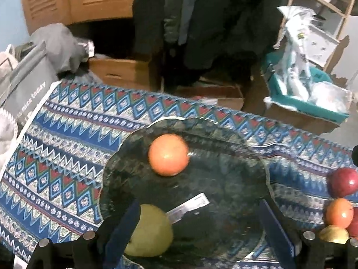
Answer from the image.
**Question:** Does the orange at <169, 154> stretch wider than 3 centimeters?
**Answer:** Yep.

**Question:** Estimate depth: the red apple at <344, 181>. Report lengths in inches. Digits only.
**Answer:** 10.4

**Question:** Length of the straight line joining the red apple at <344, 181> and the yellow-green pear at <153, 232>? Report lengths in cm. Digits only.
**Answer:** 35.9

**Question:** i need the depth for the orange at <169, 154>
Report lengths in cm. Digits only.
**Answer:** 25.3

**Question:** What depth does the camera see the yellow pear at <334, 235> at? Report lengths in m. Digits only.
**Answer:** 0.200

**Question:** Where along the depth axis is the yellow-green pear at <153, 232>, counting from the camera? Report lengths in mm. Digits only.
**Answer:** 186

